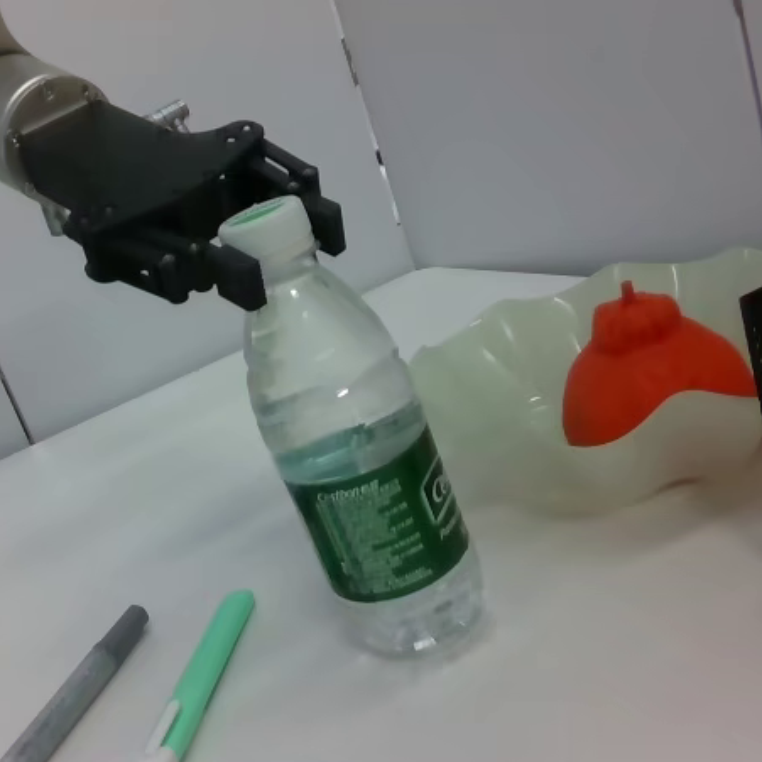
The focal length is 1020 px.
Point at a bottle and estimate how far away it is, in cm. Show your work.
Position in the image: (342, 423)
Edges: (261, 203), (426, 650)
Size in pixels = sqrt((426 - 261)**2 + (650 - 203)**2) = 476 px
Actual size ~ 18.4 cm
Distance = focal length * actual size / size in pixels = 1020 * 18.4 / 476 = 39.4 cm
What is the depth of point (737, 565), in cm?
38.9
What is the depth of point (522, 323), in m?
0.59
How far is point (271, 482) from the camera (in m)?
0.62
